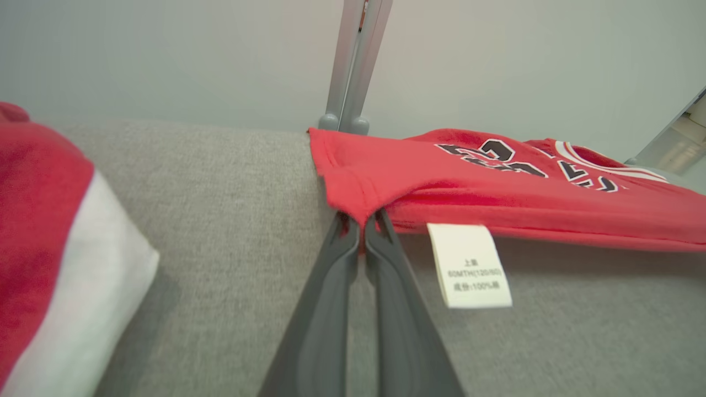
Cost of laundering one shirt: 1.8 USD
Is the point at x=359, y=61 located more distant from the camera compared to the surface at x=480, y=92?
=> No
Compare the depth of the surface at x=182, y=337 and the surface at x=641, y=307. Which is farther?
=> Comparing the surface at x=641, y=307 and the surface at x=182, y=337, the more distant object is the surface at x=641, y=307.
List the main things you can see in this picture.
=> Red shirt, white label, dark gripper jaws, red and white cloth, grey fabric surface, pale wall, metal strips
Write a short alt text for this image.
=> A dark two-jawed gripper pinches the edge of a red garment lying on a grey fabric surface.
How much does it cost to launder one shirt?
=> 1.8 USD
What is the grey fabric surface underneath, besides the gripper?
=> Red and white clothing or cloth
